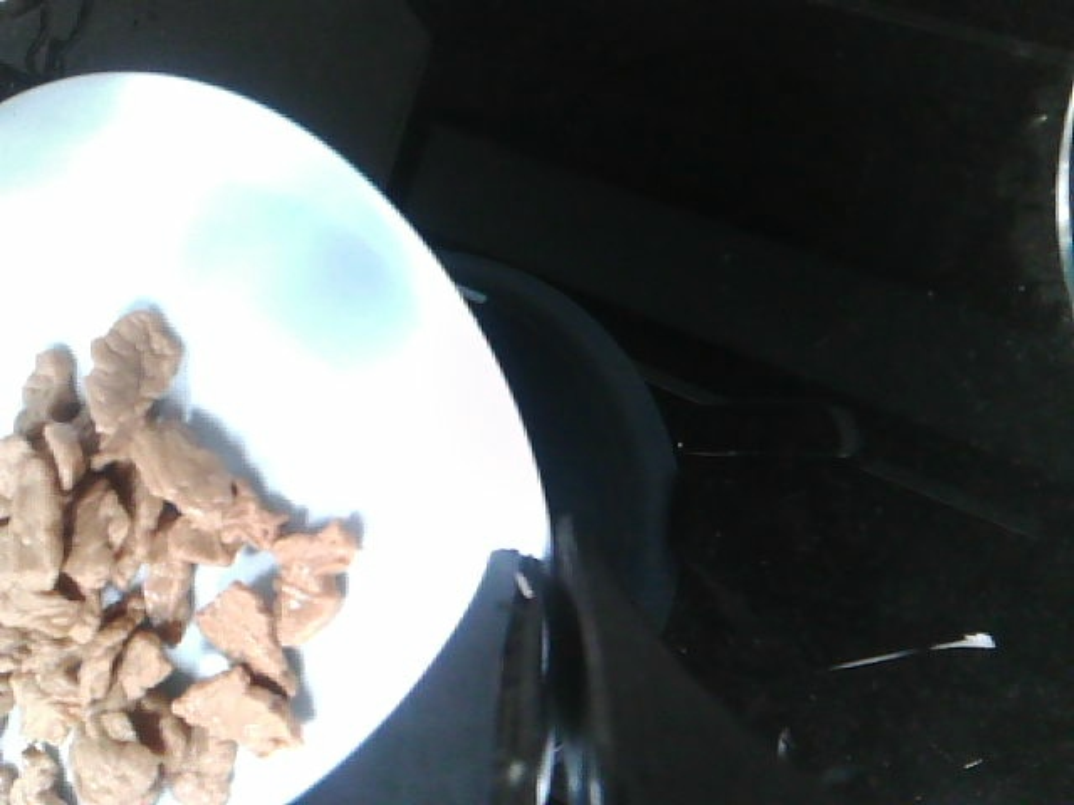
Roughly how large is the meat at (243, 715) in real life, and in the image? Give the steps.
Physical span ≈ 2.2 cm
Edge pixels: (198, 683), (286, 747)
Span in the image = √((286 - 198)² + (747 - 683)²) = 109 px
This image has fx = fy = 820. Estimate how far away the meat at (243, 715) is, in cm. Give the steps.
Distance = focal length × physical span / span in the image = 820 × 2.2 / 109 = 16.6 cm
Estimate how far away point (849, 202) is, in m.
0.183
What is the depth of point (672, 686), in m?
0.077
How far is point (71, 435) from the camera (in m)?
0.170
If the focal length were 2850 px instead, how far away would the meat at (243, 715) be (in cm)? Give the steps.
Distance = focal length × physical span / span in the image = 2850 × 2.2 / 109 = 57.5 cm
